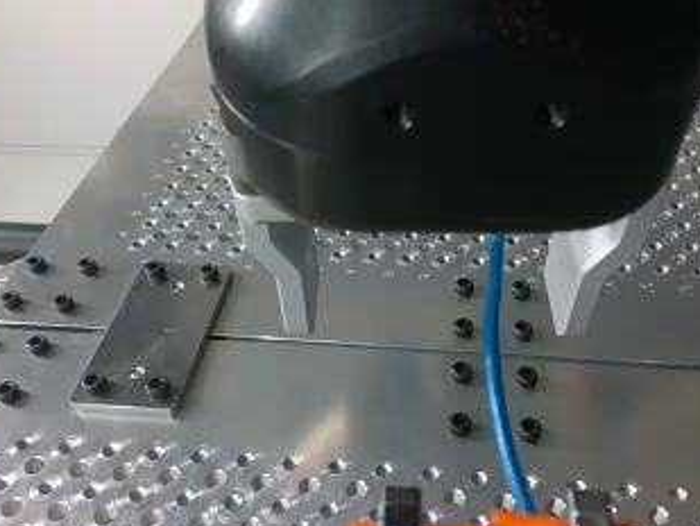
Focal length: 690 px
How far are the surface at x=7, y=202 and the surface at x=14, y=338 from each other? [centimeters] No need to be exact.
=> I get 147 centimeters.
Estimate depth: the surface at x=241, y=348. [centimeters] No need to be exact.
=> About 35 centimeters.
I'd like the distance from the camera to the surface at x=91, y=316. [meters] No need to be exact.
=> Roughly 0.37 meters.
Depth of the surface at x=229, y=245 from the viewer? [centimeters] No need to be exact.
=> Somewhere near 41 centimeters.
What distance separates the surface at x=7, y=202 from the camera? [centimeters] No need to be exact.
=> 167 centimeters or so.
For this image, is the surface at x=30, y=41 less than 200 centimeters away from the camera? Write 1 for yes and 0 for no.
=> 1
